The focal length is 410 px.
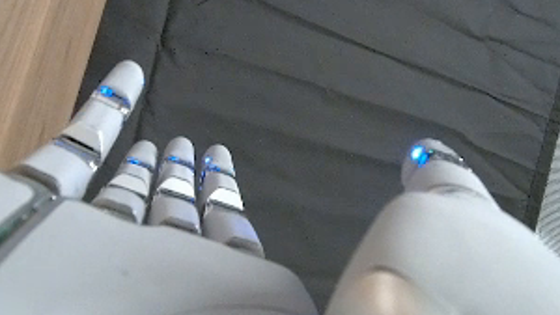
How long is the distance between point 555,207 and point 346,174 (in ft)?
4.04

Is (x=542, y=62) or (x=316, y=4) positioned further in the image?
(x=542, y=62)

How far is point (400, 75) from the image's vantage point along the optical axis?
72.8 cm

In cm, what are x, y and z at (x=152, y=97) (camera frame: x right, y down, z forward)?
(-18.4, -8.0, 58.0)

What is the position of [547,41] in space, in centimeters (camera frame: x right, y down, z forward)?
(51.3, -20.8, 81.3)

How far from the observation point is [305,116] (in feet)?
2.20

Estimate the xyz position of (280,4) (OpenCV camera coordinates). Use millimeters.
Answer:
(1, -227, 647)

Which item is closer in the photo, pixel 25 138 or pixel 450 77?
pixel 25 138

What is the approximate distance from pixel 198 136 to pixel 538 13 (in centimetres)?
68.2

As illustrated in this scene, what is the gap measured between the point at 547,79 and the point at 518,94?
0.239 ft

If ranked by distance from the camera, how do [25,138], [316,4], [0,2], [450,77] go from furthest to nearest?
1. [450,77]
2. [316,4]
3. [25,138]
4. [0,2]

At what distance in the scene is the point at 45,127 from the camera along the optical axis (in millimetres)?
380

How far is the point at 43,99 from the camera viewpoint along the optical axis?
1.161ft

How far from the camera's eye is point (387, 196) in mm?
732

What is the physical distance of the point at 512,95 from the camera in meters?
0.80

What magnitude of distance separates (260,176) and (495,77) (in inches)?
19.05

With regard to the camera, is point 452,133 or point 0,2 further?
point 452,133

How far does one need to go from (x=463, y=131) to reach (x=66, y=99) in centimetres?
66.2

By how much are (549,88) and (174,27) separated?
71.5 cm

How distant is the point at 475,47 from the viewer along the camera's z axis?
772 mm

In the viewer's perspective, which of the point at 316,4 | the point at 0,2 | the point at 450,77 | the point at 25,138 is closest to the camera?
the point at 0,2

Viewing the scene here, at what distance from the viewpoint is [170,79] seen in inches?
23.15

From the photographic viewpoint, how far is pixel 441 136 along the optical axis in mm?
760
